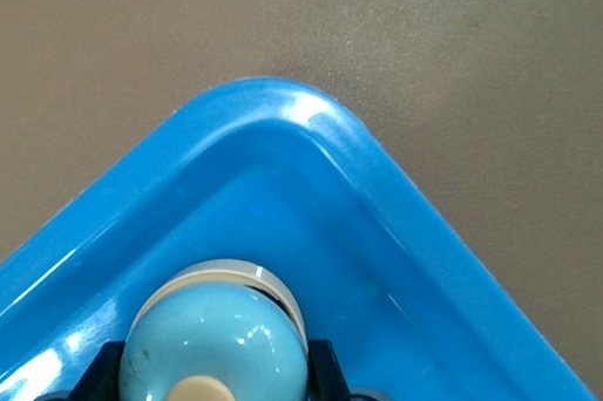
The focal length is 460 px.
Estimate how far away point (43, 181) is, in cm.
16.9
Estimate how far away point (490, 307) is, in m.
0.13
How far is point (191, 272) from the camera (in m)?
0.15
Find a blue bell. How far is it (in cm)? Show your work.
Location: (215, 368)
Opposite edges: (120, 378), (307, 378)
Span in the image = 307 − 120 = 187 px
Real span ≈ 5.4 cm
Distance = focal length × real span ÷ span in the image = 460 × 5.4 ÷ 187 = 13.3 cm
